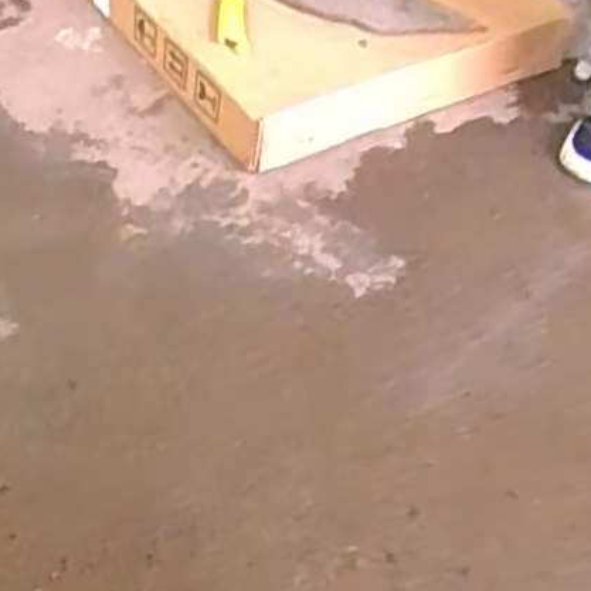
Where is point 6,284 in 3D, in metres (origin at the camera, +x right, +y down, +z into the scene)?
(-0.343, -0.014, 1.080)

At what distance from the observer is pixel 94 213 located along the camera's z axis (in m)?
1.18

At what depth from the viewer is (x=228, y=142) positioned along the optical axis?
1.27 metres

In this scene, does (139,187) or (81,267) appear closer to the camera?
(81,267)

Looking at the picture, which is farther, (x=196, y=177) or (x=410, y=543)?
(x=196, y=177)

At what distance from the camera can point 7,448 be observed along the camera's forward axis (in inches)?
35.72

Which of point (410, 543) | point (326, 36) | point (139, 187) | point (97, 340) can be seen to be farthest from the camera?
point (326, 36)

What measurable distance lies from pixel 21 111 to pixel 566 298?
773 mm

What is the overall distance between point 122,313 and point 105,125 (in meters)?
0.35

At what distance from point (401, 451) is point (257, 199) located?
410mm

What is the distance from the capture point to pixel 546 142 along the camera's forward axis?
4.597ft

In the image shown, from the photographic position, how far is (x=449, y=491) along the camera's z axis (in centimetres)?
97.9

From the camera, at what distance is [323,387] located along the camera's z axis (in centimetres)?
105.6

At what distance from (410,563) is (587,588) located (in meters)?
0.17

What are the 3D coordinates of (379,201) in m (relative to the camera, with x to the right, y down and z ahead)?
(0.107, -0.119, 1.275)

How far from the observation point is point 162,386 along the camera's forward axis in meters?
1.01

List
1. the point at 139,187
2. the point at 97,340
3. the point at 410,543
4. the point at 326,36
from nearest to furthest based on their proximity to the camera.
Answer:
the point at 410,543, the point at 97,340, the point at 139,187, the point at 326,36

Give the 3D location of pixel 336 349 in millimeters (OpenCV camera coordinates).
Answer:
(46, 65, 1094)

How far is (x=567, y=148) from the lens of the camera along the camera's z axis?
1.37 meters

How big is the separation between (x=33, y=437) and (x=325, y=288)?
0.41m

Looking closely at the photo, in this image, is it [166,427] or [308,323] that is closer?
[166,427]

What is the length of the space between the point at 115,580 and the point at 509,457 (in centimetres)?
44.8

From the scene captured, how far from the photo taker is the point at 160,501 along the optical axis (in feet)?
2.99
